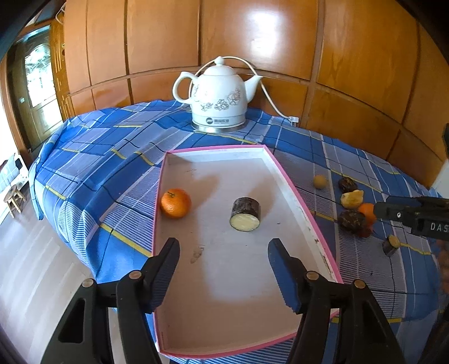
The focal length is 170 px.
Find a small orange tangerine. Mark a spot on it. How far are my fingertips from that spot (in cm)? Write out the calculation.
Where the fingertips would meet: pixel (222, 240), depth ≈ 13.1 cm
Small orange tangerine: pixel (176, 206), depth ≈ 20.4 cm
Forward = object depth - fingertip depth = 20.4 - 13.1 = 7.3 cm
Right of the fingertips ≈ -5.7 cm
Down from the fingertips ≈ -2.1 cm
Total distance = √(forward² + right² + down²) = √(7.3² + (-5.7)² + (-2.1)²) = 9.5 cm
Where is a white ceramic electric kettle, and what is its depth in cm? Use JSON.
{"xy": [220, 95], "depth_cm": 35.6}
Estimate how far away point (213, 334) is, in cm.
12.7
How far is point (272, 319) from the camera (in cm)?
13.7
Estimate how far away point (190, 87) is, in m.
0.553
